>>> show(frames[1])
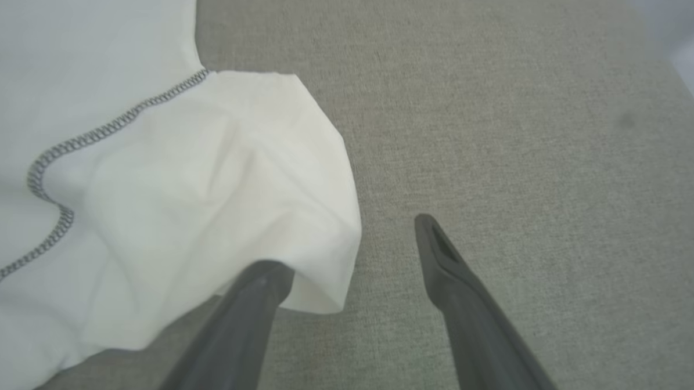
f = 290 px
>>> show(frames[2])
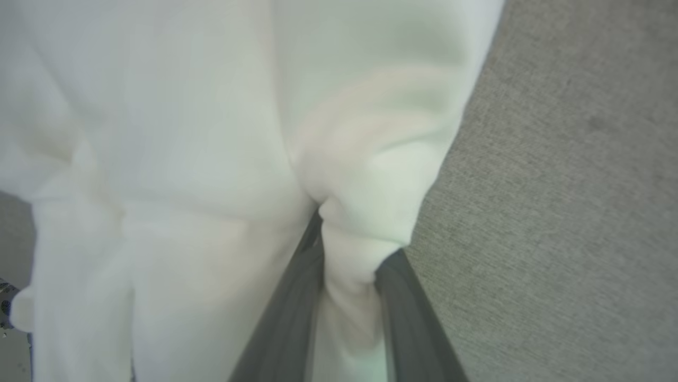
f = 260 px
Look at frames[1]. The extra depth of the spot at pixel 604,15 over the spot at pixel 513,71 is 30 mm.
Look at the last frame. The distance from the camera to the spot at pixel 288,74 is 99 mm.
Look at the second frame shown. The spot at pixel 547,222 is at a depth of 101 mm.
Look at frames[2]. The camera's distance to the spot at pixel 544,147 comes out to 97 mm.
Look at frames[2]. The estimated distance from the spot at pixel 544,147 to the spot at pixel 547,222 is 29 mm.
